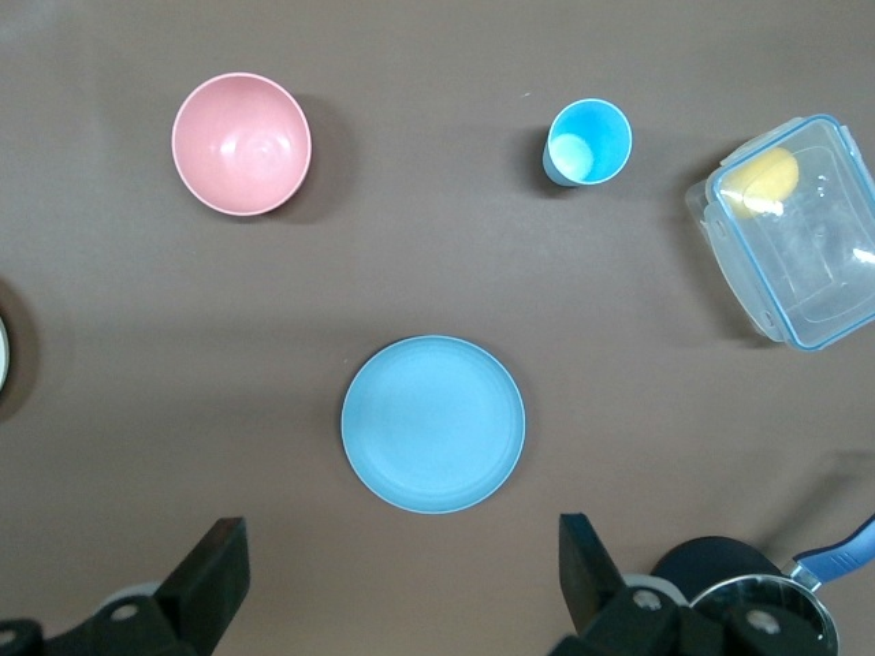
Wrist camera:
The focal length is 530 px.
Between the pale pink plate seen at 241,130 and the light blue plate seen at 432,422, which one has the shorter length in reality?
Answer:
The pale pink plate.
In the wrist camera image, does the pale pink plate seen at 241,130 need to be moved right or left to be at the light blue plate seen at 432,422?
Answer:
Right.
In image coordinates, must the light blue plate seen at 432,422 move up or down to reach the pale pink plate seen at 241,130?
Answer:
Up.
